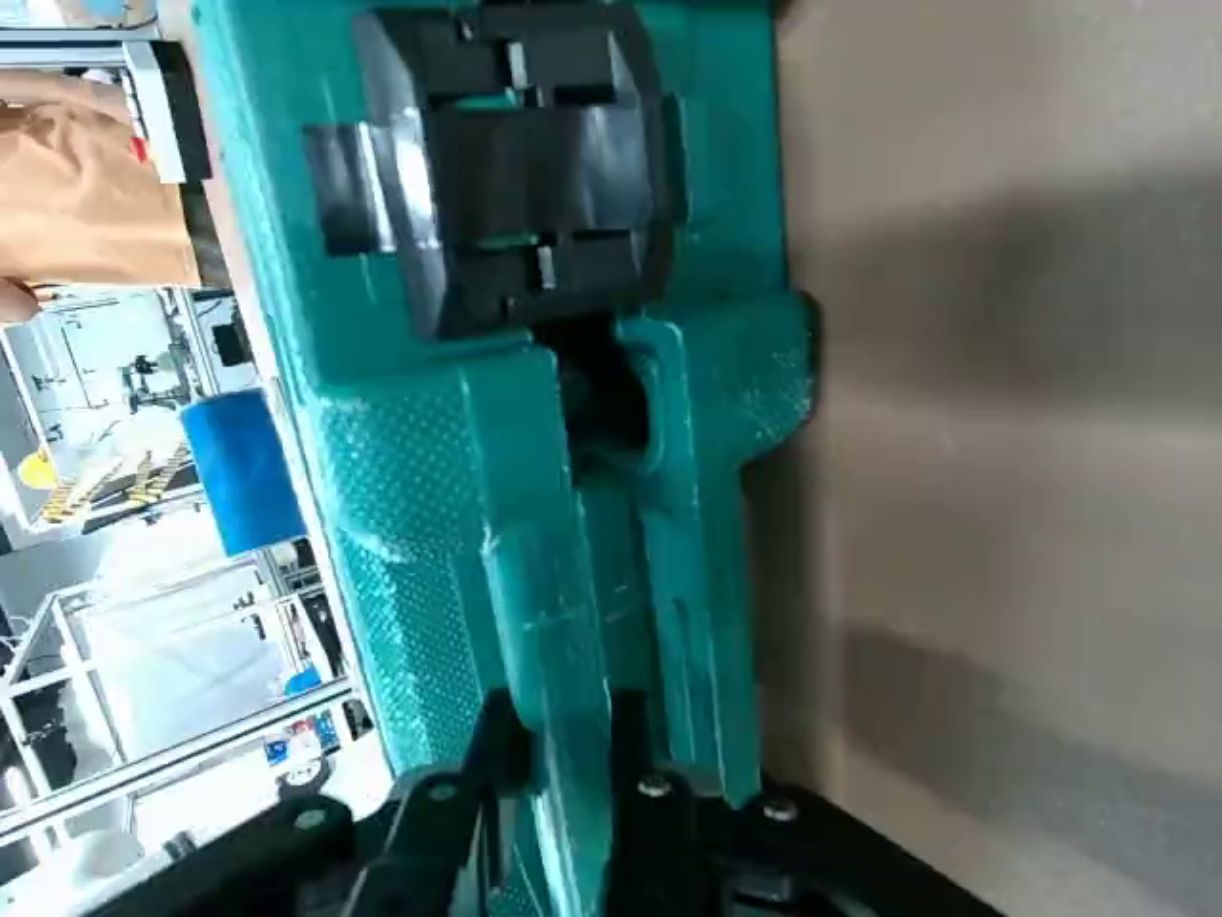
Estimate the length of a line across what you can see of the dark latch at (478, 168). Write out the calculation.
Actual span ≈ 5.5 cm
Edge pixels: (311, 187), (679, 146)
Span in pixels = √((679 - 311)² + (187 - 146)²) = 370 px
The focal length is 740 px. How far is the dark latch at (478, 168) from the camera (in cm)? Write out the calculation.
Depth = focal length · actual span / span in pixels = 740 · 5.5 / 370 = 11.0 cm
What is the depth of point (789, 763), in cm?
20.3
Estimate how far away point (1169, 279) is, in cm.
9.6
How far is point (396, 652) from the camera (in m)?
0.154
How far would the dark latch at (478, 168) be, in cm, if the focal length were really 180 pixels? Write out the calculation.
Depth = focal length · actual span / span in pixels = 180 · 5.5 / 370 = 2.7 cm
